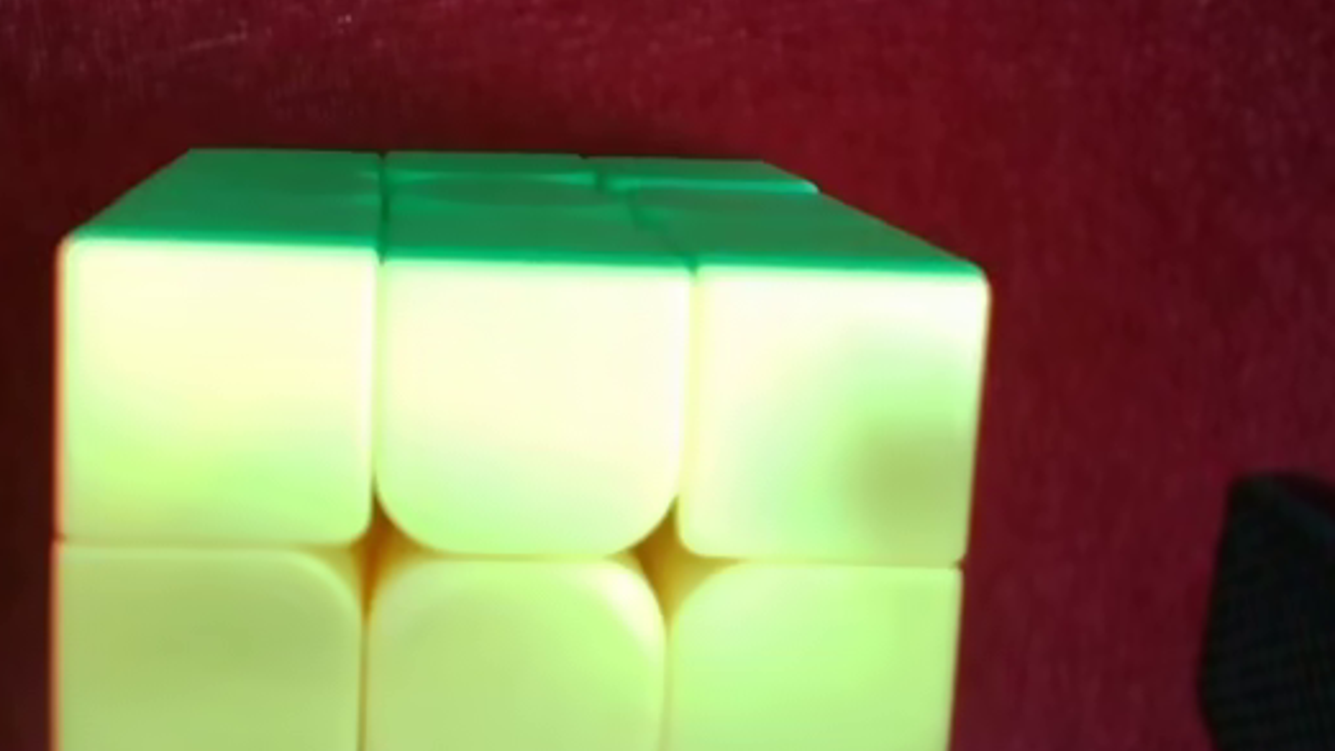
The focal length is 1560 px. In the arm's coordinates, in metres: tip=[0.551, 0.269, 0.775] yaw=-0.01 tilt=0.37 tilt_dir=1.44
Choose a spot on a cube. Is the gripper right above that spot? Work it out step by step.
Cube: at (516, 524)
Going straight down, the gripper lands at: (570, 607)
Gap right in the image ≈ -0.005 m
Gap up in the image ≈ 0.011 m
Image right, in the arm's axes = (cos(yaw), sin(yaw)) = (cos(-0.01), sin(-0.01)) = (1.000, -0.010)
Image up, in the arm's axes = (-sin(yaw), cos(yaw)) = (0.010, 1.000)
Move = gap right · image right + gap up · image up = -0.005 · (1.000, -0.010) + 0.011 · (0.010, 1.000) = (-0.005, 0.011) m
New position = tip + move = (0.551, 0.269) + (-0.005, 0.011) = (0.546, 0.280) m
Length of the move = √((-0.005)² + 0.011²) = 0.012 m
Lined up (within 0.02 m)? 0.012 < 0.02, so yes
